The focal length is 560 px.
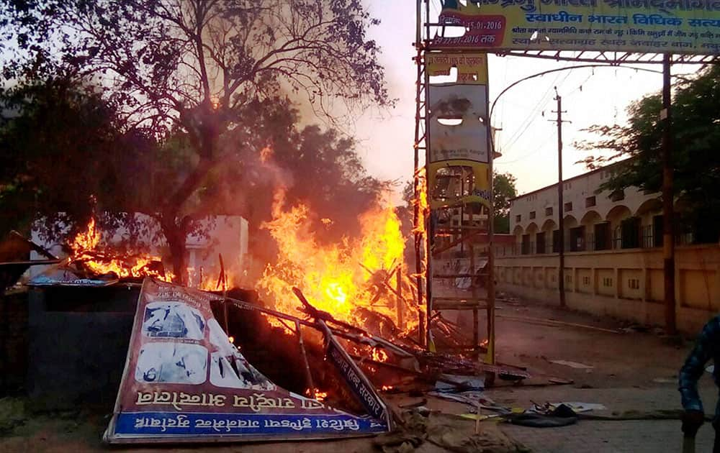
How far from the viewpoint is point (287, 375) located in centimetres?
837

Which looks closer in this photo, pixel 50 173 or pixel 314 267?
pixel 50 173

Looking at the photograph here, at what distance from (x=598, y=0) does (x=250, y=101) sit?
7643 mm

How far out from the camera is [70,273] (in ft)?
29.6

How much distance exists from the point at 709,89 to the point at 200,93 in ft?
42.2

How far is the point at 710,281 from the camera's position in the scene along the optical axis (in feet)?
49.0

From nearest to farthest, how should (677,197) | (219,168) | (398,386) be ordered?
1. (398,386)
2. (219,168)
3. (677,197)

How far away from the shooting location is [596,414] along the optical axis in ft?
24.4

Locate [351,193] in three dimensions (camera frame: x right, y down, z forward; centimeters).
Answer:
(-48, -180, 3002)

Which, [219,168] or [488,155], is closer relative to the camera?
[488,155]

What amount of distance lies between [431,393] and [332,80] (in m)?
6.71

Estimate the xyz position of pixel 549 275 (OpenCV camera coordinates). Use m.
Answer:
(9.83, 2.56, 29.02)

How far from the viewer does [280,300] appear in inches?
489

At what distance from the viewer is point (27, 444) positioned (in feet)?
19.2

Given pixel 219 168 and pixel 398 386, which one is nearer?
pixel 398 386

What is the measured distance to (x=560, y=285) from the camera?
26.0 metres

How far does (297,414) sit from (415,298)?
8.88 m

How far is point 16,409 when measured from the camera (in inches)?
264

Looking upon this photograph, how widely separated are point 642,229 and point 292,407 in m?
21.4

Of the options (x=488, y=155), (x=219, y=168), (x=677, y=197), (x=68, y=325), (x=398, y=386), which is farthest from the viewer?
(x=677, y=197)

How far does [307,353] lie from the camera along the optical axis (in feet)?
28.0

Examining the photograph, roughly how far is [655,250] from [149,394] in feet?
55.9

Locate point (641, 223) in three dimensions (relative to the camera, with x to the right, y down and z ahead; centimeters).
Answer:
(1188, -14, 2352)
